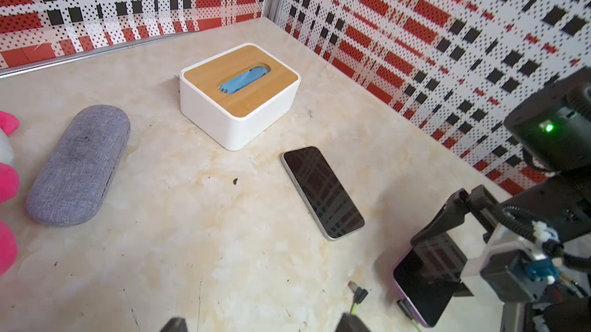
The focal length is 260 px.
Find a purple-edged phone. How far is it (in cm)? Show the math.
Location: (428, 269)
Edges: (401, 258), (454, 291)
Size in the image = sqrt((454 - 401)**2 + (291 - 258)**2) = 62 px
Actual size ~ 7.5 cm
Distance = focal length * actual size / size in the image = 260 * 7.5 / 62 = 31.5 cm
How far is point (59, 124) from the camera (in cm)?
34.5
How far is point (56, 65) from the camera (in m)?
0.407
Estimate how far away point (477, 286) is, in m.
0.240
